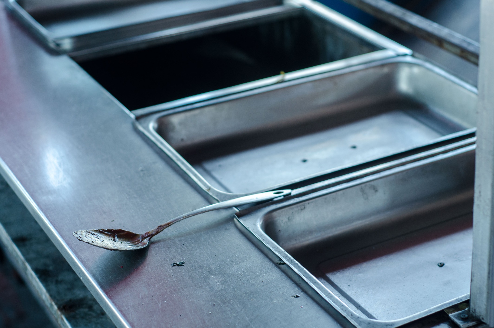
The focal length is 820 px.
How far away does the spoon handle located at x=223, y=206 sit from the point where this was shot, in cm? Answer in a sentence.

It's 99 cm away.

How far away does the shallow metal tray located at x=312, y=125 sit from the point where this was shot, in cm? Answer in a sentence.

The camera is 134 cm from the shallow metal tray located at x=312, y=125.

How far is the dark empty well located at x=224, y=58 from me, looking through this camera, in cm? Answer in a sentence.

The depth is 163 cm.

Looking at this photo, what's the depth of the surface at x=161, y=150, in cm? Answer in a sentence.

Its depth is about 112 cm.

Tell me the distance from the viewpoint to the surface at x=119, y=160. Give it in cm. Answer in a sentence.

That's 110 cm.

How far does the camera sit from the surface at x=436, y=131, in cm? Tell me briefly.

Somewhere near 128 cm.

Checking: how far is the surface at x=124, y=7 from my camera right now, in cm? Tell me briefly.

177 cm, roughly.

